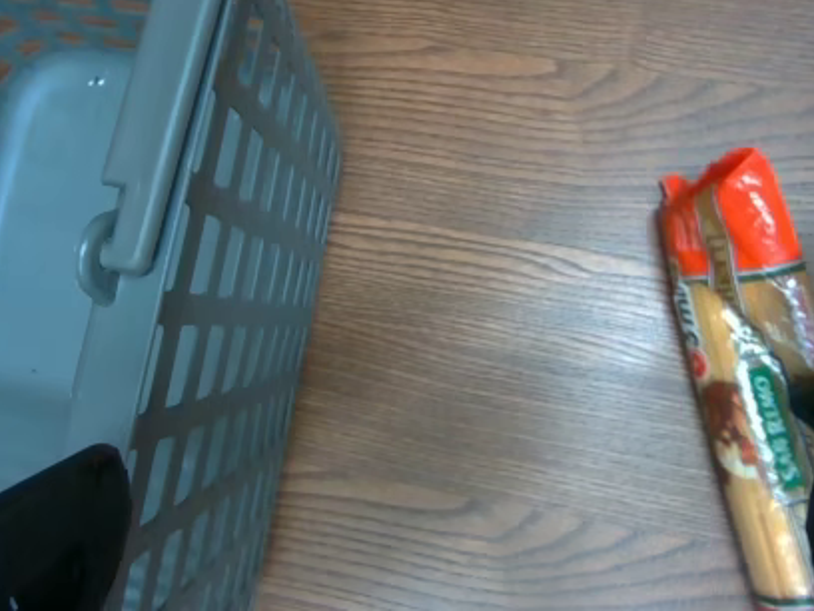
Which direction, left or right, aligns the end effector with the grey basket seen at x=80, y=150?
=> left
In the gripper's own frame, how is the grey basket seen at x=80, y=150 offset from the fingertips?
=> 26.0 cm to the left, then 5.9 cm down, then 35.7 cm forward
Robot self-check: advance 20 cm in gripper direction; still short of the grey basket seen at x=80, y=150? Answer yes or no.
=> yes
